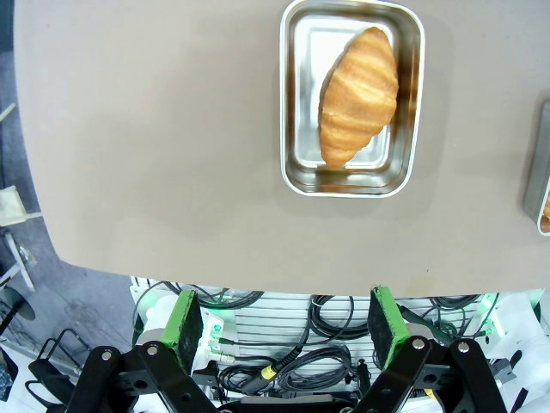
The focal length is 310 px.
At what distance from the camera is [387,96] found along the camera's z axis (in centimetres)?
25.7

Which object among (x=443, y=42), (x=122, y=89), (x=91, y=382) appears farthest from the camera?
(x=122, y=89)

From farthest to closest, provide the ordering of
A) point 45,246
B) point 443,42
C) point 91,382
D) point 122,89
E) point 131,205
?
point 45,246, point 131,205, point 122,89, point 443,42, point 91,382

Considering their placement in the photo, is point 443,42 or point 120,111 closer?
point 443,42

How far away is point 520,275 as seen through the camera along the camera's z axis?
1.320ft

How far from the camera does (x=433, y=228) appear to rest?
14.61 inches

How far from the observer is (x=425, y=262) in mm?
398

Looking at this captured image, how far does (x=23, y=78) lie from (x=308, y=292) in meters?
0.516

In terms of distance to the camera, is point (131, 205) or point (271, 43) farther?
point (131, 205)

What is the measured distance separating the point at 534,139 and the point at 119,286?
1.984 meters

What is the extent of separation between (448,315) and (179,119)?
0.700m

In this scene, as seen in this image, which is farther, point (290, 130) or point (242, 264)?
point (242, 264)

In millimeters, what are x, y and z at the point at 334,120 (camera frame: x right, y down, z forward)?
(56, -83, 278)

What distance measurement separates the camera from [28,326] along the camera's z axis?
7.041 ft

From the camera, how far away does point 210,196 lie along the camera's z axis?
0.372 meters

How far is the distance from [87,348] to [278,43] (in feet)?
8.952

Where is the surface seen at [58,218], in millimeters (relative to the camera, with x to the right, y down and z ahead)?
(-340, 11, 407)

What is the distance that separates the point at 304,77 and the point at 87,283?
1989mm

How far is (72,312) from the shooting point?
1.903 metres

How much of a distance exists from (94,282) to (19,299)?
3.571 feet

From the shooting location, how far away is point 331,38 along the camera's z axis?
0.907 ft

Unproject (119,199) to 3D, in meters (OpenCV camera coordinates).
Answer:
(-0.209, -0.016, 0.383)

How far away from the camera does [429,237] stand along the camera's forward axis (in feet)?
1.242
